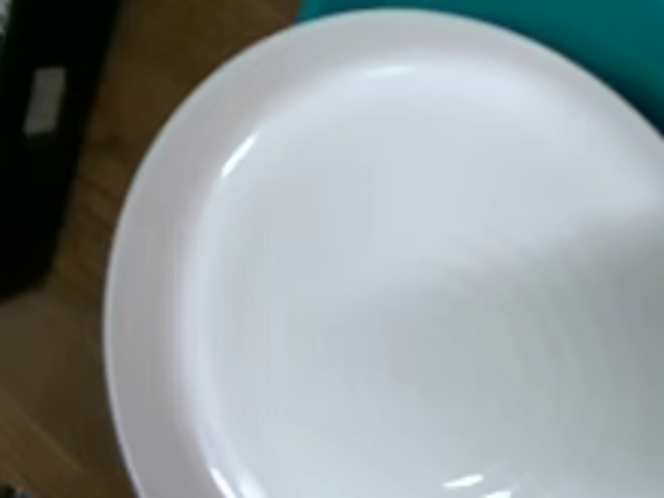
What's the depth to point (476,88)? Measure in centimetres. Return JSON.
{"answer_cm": 23.2}

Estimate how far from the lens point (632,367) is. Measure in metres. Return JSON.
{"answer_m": 0.226}

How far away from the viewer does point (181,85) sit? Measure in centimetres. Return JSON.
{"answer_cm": 31.9}

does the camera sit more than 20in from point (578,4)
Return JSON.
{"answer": false}

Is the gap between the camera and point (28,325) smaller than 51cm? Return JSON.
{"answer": true}

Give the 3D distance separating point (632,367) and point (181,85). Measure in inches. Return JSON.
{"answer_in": 6.7}

